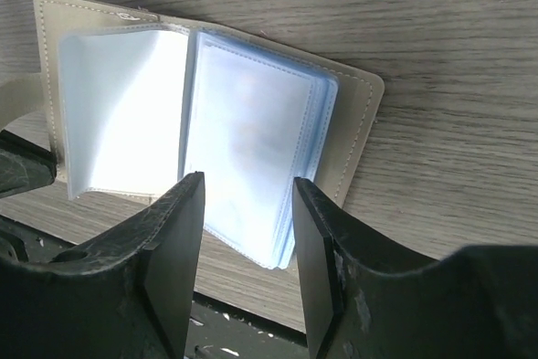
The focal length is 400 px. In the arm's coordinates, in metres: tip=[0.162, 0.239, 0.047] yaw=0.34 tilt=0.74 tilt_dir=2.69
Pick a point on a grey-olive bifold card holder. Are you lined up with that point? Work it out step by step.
Grey-olive bifold card holder: at (174, 95)
Spot straight below the gripper: (266, 170)
Error right in the image: about -0.051 m
Error up in the image: about 0.023 m
Image right, in the arm's axes = (cos(yaw), sin(yaw)) = (cos(0.34), sin(0.34)) = (0.943, 0.333)
Image up, in the arm's axes = (-sin(yaw), cos(yaw)) = (-0.333, 0.943)
Move = error right * image right + error up * image up = -0.051 * (0.943, 0.333) + 0.023 * (-0.333, 0.943) = (-0.056, 0.005) m
Goal = tip + move = (0.162, 0.239) + (-0.056, 0.005) = (0.106, 0.244) m
Distance to move = sqrt((-0.056)^2 + 0.005^2) = 0.056 m
Lined up (within 0.02 m)? 0.056 >= 0.02, so no
